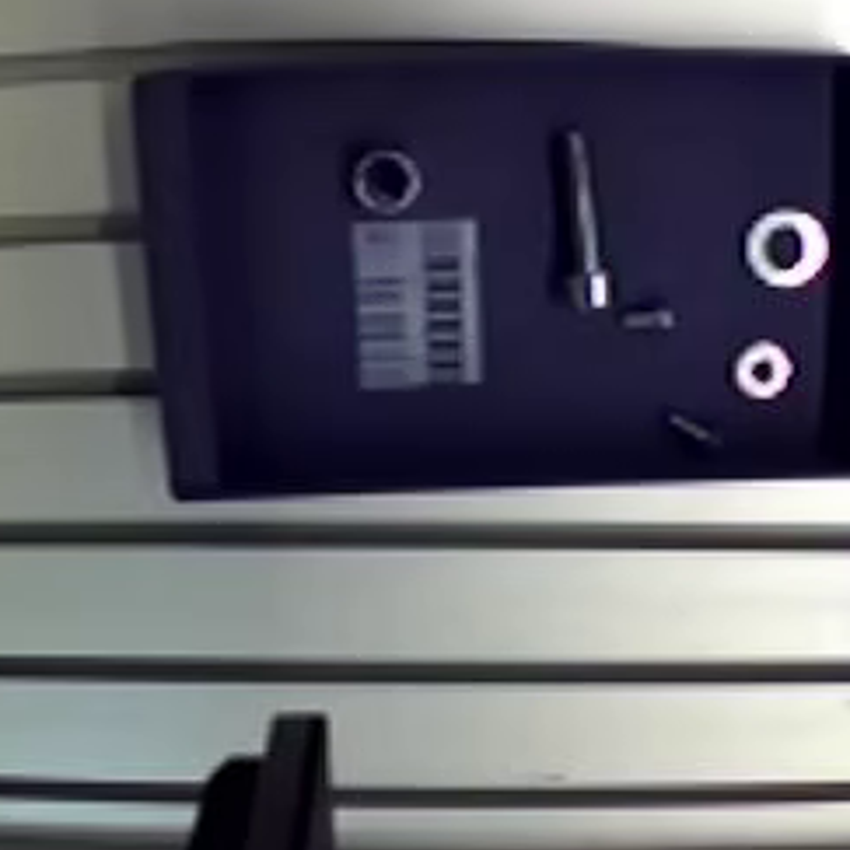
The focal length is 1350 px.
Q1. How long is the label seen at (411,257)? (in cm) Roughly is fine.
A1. 5cm

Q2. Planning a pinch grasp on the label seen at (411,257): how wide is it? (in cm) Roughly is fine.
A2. 4cm

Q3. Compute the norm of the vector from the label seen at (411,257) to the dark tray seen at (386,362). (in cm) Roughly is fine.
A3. 3cm

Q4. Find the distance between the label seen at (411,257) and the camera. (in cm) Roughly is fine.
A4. 38cm

